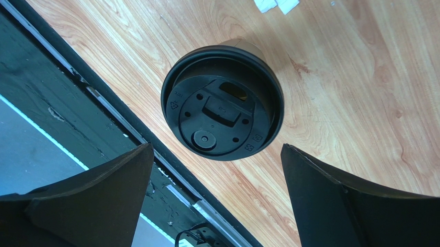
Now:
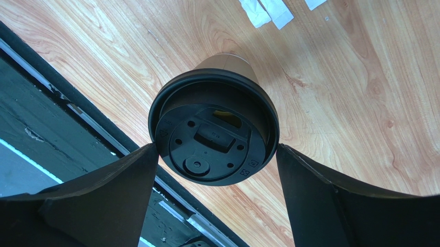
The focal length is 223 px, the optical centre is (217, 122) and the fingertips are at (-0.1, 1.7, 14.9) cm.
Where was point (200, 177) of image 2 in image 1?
[207, 152]
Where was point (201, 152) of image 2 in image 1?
[209, 126]
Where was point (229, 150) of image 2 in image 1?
[234, 124]
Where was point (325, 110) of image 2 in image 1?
[331, 98]
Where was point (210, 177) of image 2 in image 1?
[217, 151]
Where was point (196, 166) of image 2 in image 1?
[203, 140]
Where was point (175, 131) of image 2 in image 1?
[185, 104]
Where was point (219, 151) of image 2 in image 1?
[225, 125]
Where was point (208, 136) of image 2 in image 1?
[215, 110]
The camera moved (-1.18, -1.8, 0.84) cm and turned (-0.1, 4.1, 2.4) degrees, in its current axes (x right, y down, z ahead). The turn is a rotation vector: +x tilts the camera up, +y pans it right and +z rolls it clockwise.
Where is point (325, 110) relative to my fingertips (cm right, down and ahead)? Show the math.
Same point in image 1: (331, 98)
Lens distortion: small
With the camera's turn undone = (331, 98) rotated by (0.1, -4.1, -2.4) degrees = (311, 94)
Shift in y = 94 - 110 = -16 px
Pixels from centre = 94 - 122 = -28 px
Depth = (focal length · move down - pixels from centre · move ahead) / shift = (223 · (-1.8) - (-28) · 0.84) / (-16) = (-401.4 - (-23.52)) / (-16) = -377.88 / (-16) = 23.6 cm
Right of the camera ≈ 11.6 cm
Down from the camera ≈ -1.3 cm
From the fingertips = (right, down, depth) - fingertips = (11.6, -1.3, 23.6) - (-0.1, 1.7, 14.9) = (11.7, -3.0, 8.7) cm
Would closing now pinch that exact spot? no
